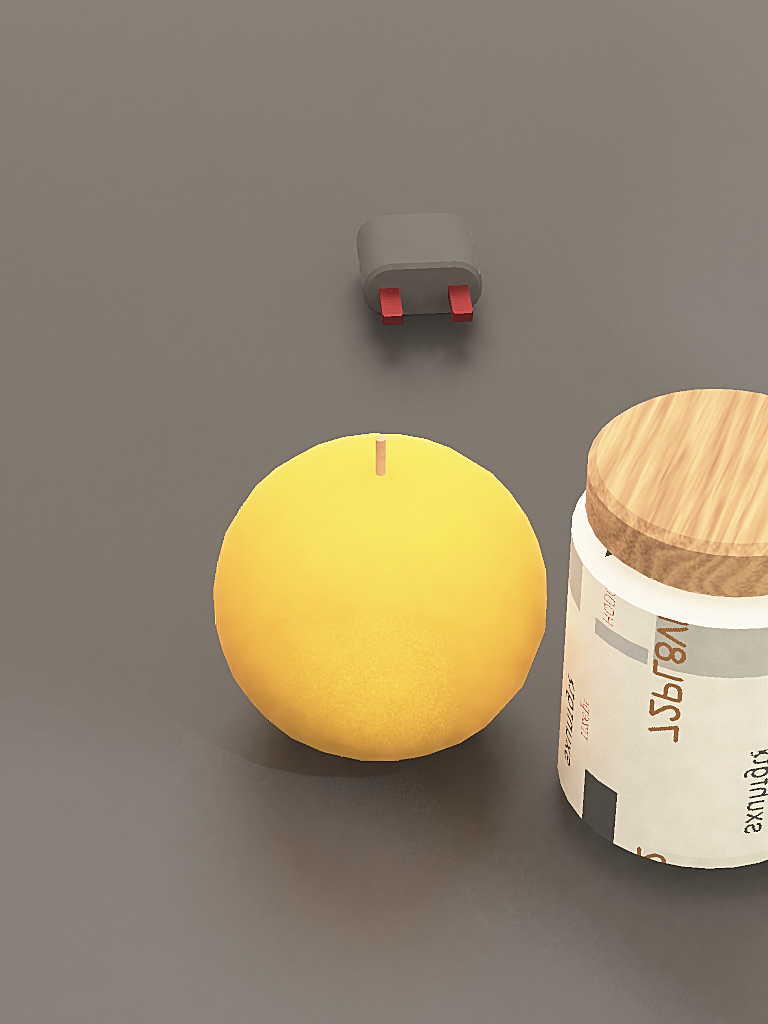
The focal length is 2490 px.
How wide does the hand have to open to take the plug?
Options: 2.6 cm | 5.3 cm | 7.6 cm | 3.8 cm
3.8 cm
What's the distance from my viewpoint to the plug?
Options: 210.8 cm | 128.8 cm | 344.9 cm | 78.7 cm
78.7 cm
